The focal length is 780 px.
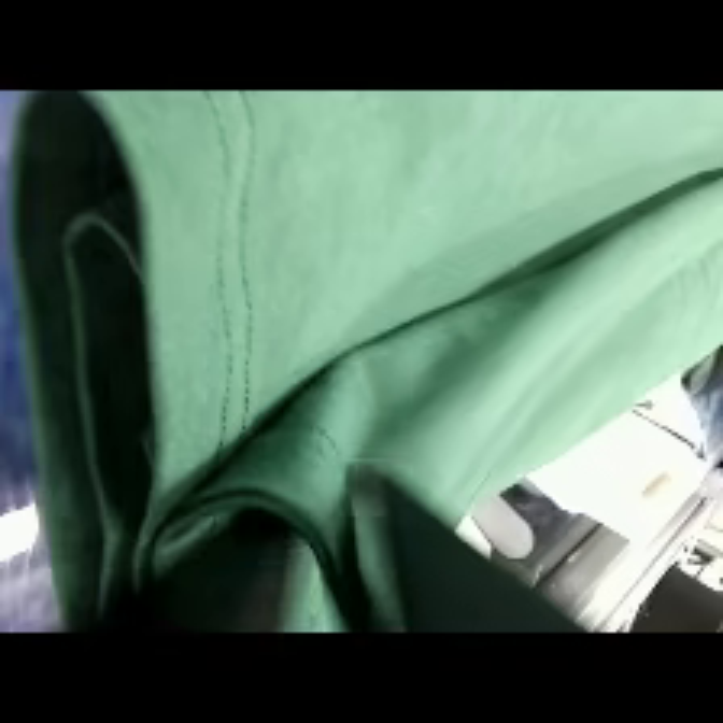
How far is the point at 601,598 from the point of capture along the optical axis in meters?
0.72

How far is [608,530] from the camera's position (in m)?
0.69

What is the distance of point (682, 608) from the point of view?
771 millimetres

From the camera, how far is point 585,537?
0.66 m
